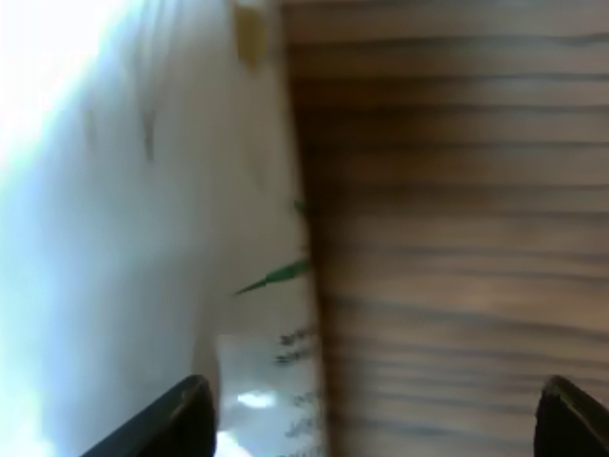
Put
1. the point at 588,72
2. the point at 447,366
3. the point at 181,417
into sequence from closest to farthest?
the point at 181,417 → the point at 588,72 → the point at 447,366

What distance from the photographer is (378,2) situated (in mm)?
116

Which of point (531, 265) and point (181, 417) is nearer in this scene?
point (181, 417)

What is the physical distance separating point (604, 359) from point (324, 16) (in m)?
0.101

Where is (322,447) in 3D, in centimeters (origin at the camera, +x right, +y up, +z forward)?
(0.5, -5.3, 14.1)

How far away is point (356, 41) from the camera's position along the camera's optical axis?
0.390 ft

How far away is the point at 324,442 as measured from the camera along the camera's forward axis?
0.466 feet

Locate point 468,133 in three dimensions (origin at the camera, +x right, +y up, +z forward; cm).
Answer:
(3.6, 2.1, 11.9)

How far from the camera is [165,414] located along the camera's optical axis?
0.267 feet

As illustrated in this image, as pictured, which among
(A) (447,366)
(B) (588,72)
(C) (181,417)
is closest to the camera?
(C) (181,417)

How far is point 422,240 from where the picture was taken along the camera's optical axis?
0.127 m

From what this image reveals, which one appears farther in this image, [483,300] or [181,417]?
[483,300]

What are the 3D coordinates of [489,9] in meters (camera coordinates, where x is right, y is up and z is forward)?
(0.038, 0.046, 0.112)

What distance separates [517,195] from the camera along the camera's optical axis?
0.121 metres

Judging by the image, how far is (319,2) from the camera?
11.8 centimetres

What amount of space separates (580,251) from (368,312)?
0.165 feet

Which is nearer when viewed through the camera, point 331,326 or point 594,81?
point 594,81

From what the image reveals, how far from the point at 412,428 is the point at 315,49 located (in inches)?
3.64

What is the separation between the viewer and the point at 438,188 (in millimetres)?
123

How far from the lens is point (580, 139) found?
4.54 inches

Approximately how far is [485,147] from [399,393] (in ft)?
0.204

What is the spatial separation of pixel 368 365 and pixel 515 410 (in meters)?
0.037
